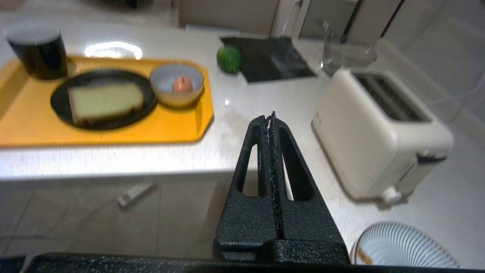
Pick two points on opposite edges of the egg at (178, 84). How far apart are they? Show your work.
Real span ≈ 4.2 cm
Edges: (172, 85), (191, 83)
Span in the image = √((191 − 172)² + (85 − 83)²) = 19 px
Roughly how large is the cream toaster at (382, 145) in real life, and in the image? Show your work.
Real span ≈ 23.5 cm
Edges: (326, 89), (419, 182)
Span in the image = √((419 − 326)² + (182 − 89)²) = 132 px
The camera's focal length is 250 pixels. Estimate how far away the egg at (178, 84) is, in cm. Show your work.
Distance = focal length × real span / span in the image = 250 × 4.2 / 19 = 55.3 cm
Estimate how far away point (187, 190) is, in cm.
135.3
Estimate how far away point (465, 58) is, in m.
0.705
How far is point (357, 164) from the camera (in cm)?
42.1
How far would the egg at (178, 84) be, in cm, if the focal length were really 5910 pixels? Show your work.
Distance = focal length × real span / span in the image = 5910 × 4.2 / 19 = 1306.4 cm
